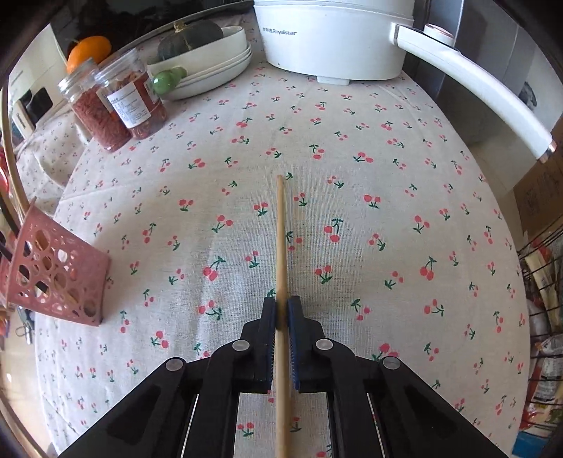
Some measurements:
Operator: Which is closer to where the photo was taken from, the spot at [273, 427] or the spot at [431, 212]?
Robot: The spot at [273, 427] is nearer the lens.
Operator: If I'm looking through this camera, how far away is the spot at [459, 336] in millimeters?
Robot: I'd say 105 millimeters.
Operator: Would the spot at [219, 333] be more than 200 millimeters from the camera in this shot? (Y/N)
Robot: N
Operator: Give the depth of the spot at [292, 266] relative to the camera. (Unit: millimeters)
Robot: Its depth is about 138 millimeters.
Operator: What depth would a depth sensor at the camera report for the spot at [170, 117] in millimeters?
Robot: Maybe 220 millimeters.
Operator: depth of the spot at [424, 313]
(Unit: millimeters)
Robot: Close to 117 millimeters.
